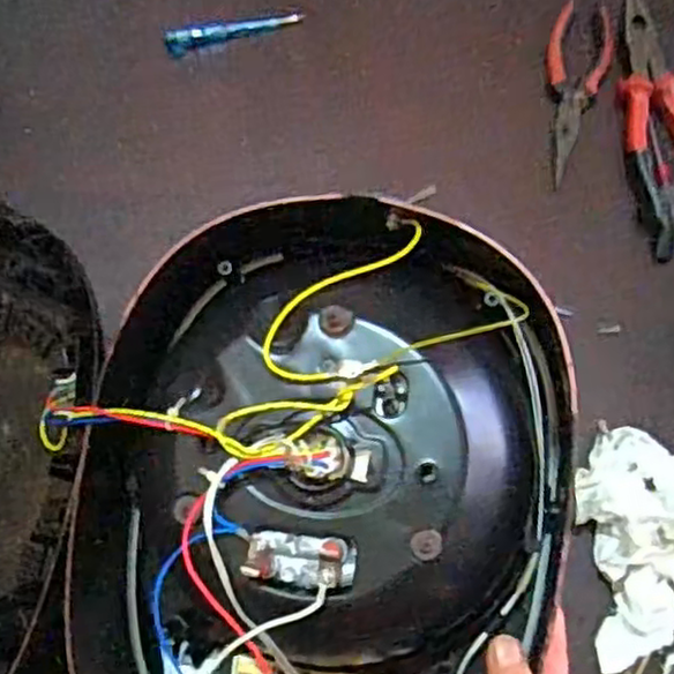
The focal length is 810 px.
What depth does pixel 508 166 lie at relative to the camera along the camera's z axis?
660mm

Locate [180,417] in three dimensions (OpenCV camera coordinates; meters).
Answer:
(-0.078, 0.041, 0.404)

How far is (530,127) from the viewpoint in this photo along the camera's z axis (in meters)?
0.67

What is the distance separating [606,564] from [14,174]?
570 mm

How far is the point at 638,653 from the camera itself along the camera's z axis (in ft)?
1.72

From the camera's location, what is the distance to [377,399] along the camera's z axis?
40.7 cm

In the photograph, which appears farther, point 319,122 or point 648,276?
point 319,122

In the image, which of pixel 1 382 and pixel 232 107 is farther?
pixel 232 107

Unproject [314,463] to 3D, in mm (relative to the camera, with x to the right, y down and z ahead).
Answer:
(-11, 61, 386)

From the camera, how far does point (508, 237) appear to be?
2.096 ft

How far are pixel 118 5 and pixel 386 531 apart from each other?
1.703ft

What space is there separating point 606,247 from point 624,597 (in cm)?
26.2

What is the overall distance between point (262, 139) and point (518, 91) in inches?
8.30

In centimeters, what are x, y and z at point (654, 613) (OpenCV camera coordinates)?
(21.9, 19.0, 53.1)

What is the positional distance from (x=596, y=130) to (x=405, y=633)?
42.0 centimetres

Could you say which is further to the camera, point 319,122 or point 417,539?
point 319,122

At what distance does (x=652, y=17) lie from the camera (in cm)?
67.9

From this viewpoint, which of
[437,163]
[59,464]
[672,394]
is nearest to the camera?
[59,464]

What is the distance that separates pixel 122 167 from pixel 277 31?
0.558ft

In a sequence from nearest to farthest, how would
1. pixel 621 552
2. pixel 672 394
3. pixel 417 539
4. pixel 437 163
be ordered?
pixel 417 539, pixel 621 552, pixel 672 394, pixel 437 163

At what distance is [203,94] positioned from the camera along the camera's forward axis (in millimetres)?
704

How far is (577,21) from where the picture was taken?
687 millimetres

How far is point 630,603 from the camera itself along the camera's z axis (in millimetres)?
535
